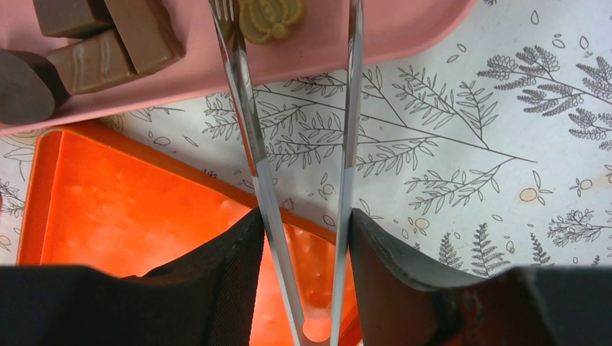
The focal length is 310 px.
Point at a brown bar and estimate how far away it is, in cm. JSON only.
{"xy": [71, 18], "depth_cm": 11.7}
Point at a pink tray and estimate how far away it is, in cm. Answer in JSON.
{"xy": [408, 24], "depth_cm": 12.8}
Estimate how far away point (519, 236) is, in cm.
17.4
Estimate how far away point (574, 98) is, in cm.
14.1
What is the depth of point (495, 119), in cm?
14.7
